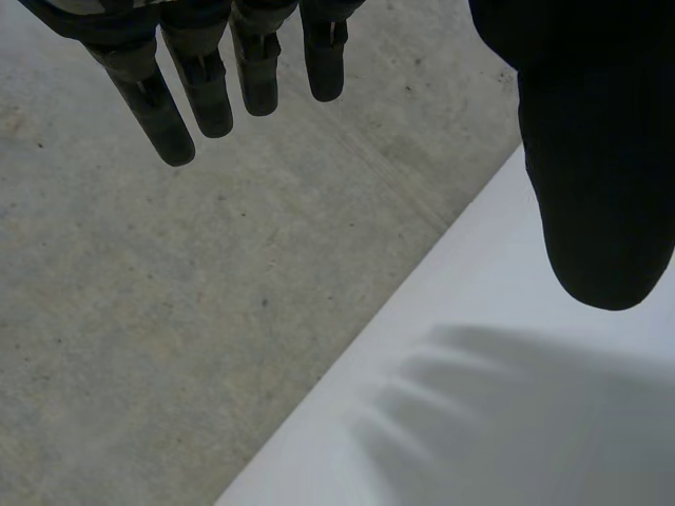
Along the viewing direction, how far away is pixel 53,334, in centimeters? 39.7 cm
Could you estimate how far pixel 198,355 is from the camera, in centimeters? 42.2 cm
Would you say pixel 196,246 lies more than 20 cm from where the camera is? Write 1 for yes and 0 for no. 1
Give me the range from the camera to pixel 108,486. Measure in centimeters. 39.1 cm
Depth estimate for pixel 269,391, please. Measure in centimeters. 43.1 cm
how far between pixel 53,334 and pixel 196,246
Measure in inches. 6.2 in
